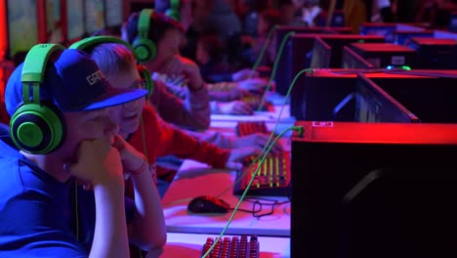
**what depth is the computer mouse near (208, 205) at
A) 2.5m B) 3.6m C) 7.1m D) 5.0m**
A)

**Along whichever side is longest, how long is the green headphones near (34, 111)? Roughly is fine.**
0.2m

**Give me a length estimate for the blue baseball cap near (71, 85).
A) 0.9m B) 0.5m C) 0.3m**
C)

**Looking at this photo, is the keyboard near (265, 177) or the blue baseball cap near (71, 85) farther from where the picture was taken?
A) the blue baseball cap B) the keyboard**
B)

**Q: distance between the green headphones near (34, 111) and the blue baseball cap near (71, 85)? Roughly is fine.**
0.1m

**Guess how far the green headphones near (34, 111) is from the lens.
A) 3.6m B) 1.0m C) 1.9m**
C)

